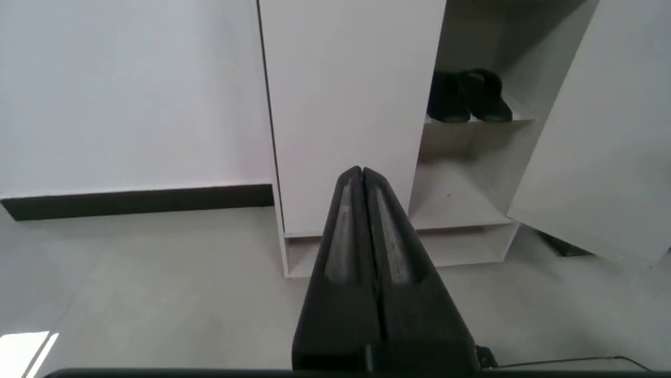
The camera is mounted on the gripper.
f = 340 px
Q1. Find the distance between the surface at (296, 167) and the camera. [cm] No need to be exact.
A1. About 54 cm.

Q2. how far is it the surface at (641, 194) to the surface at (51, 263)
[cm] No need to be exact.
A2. About 110 cm.

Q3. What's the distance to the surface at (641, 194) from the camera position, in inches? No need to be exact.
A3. About 20 in.

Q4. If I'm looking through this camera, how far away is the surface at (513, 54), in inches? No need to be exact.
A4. About 25 in.

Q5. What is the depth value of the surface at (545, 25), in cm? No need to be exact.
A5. About 55 cm.

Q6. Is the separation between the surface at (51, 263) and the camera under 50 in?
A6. Yes.

